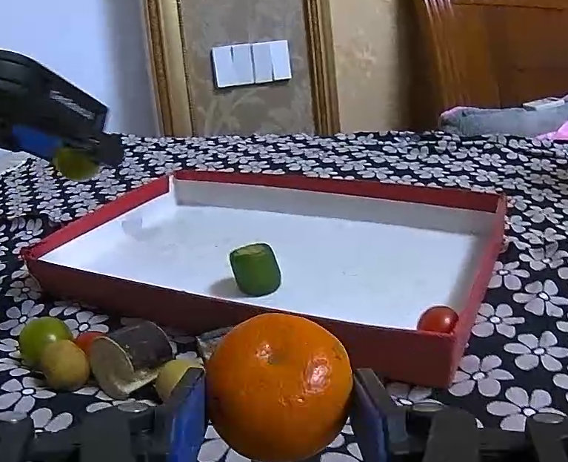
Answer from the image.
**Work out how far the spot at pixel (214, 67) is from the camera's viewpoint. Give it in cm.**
It's roughly 115.6 centimetres from the lens.

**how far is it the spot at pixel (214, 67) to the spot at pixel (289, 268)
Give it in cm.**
approx 86.3 centimetres

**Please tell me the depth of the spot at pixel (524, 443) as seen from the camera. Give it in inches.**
The depth is 3.2 inches.

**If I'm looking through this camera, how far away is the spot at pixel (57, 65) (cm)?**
Somewhere near 111.2 centimetres.

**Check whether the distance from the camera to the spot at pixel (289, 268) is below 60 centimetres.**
Yes.

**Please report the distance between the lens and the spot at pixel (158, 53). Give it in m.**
Looks like 1.101 metres.

